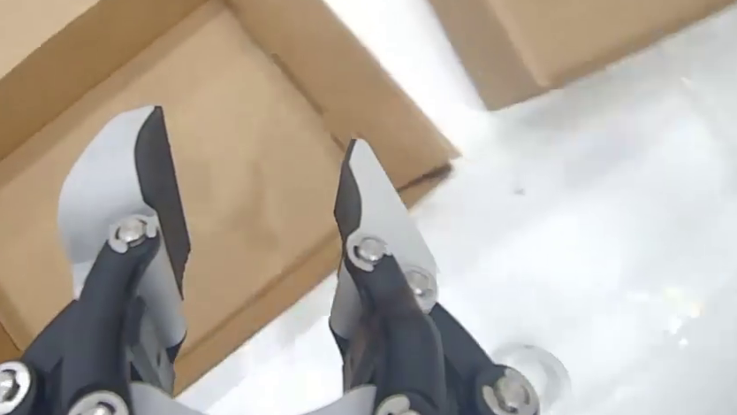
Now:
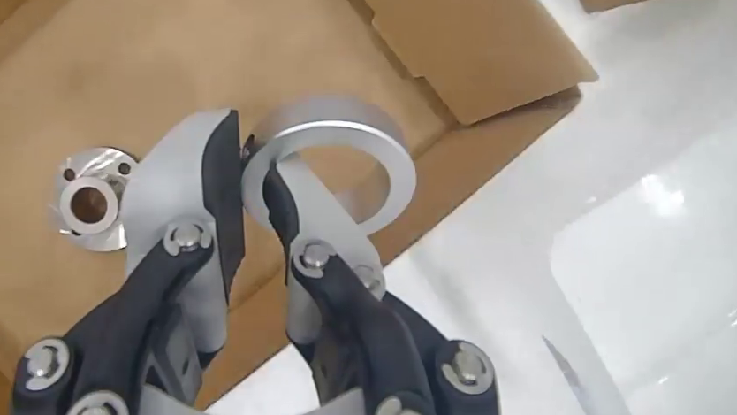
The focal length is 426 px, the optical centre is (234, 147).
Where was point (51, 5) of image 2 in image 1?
[98, 99]
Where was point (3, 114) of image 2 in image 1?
[57, 174]
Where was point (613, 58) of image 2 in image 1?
[514, 146]
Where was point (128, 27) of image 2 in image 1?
hidden
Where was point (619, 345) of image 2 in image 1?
[544, 386]
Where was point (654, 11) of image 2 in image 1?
[547, 109]
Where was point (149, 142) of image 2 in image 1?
hidden
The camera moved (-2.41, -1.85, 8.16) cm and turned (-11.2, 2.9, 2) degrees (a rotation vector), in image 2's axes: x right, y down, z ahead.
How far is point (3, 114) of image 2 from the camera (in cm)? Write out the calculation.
Same point in image 1: (57, 174)
Lens distortion: small
Without the rotation = (57, 174) rotated by (11.2, -2.9, -2) degrees = (30, 97)
Shift in x = 30 - 3 = 27 px
Pixels from centre = 30 - 234 = -204 px
Depth = (focal length × move right - pixels from centre × move ahead) / shift = (426 × (-2.41) - (-204) × 8.16) / 27 = (-1026.66 - (-1664.64)) / 27 = 637.98 / 27 = 23.6 cm
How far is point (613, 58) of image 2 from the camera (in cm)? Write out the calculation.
Same point in image 1: (514, 146)
Lens distortion: too large to triangulate
Depth ≈ 22.5 cm
